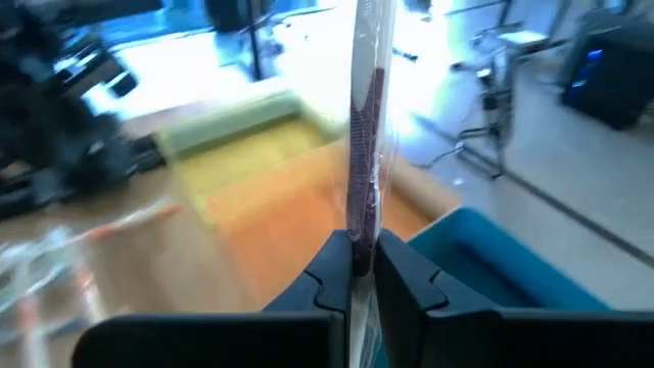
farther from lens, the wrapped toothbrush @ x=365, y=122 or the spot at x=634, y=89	the spot at x=634, y=89
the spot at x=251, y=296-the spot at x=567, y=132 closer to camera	the spot at x=251, y=296
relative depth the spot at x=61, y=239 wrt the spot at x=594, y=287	-3.0 feet
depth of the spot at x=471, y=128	6.9 feet
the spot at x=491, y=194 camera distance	5.5 feet
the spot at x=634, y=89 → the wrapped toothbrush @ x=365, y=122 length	8.9 feet
